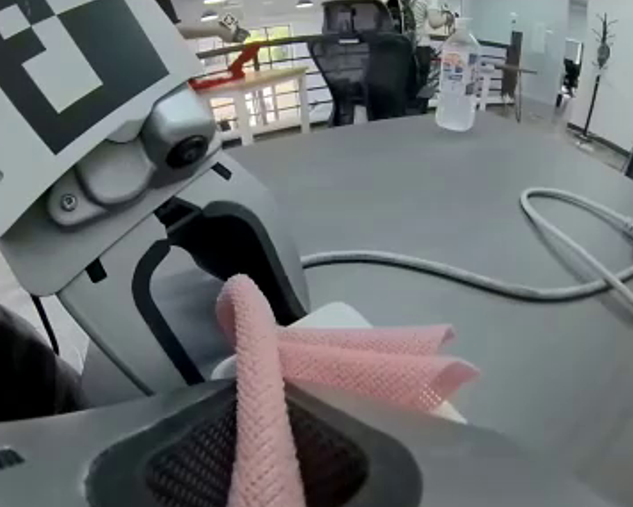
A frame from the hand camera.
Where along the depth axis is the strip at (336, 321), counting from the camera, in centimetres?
Depth: 14 centimetres.
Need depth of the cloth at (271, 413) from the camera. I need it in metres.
The cloth at (271, 413) sits about 0.08 metres away.
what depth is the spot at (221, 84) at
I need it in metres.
Estimated at 1.35 metres.
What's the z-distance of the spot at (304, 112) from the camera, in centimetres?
The depth is 201 centimetres.
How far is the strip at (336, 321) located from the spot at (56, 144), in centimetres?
About 14 centimetres.
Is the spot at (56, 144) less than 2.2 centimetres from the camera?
No
